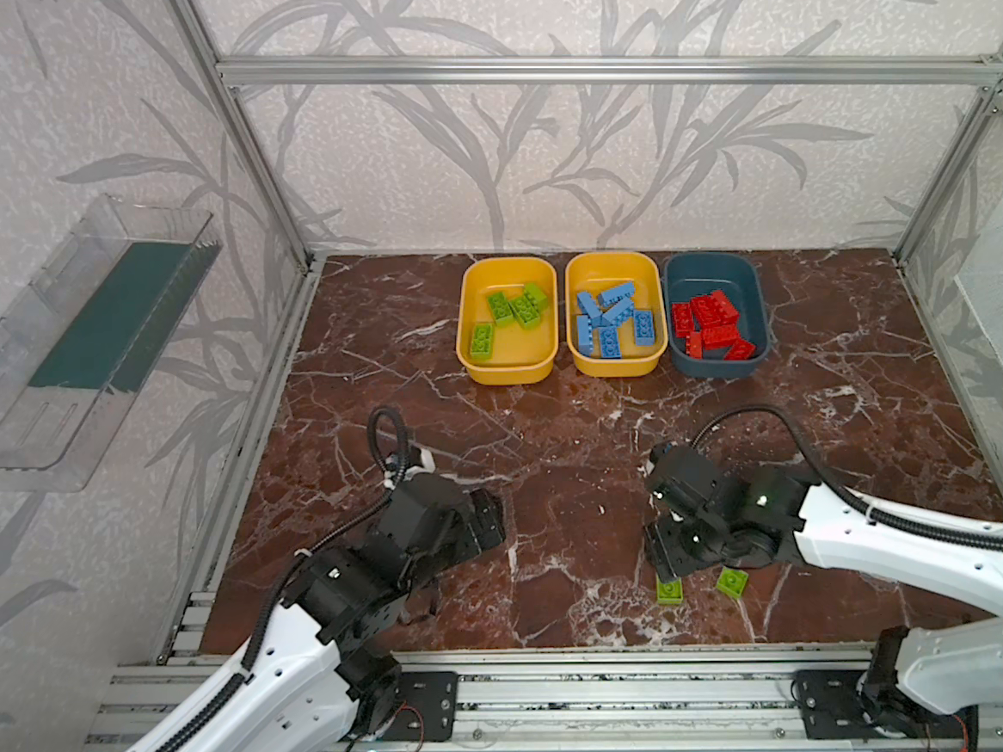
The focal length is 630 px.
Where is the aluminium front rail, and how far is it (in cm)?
(703, 711), 76.1 cm
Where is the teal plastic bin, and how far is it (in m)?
(747, 292), 1.137 m
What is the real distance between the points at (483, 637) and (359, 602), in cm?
31.6
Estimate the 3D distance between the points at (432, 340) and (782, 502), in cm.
70.0
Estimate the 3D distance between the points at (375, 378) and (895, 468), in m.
0.830
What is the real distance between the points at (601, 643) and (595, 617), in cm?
3.1
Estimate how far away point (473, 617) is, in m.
0.819
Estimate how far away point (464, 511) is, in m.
0.621
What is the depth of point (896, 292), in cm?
117.9
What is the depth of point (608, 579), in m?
0.848
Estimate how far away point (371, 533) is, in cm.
60.5
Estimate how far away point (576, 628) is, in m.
0.810
